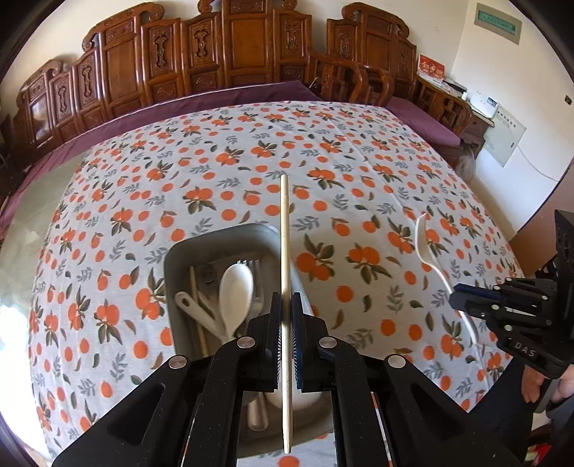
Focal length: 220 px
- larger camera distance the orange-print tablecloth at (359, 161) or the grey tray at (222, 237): the orange-print tablecloth
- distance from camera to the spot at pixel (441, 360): 199 millimeters
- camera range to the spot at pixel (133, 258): 248 millimeters
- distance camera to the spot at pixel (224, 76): 880 millimeters
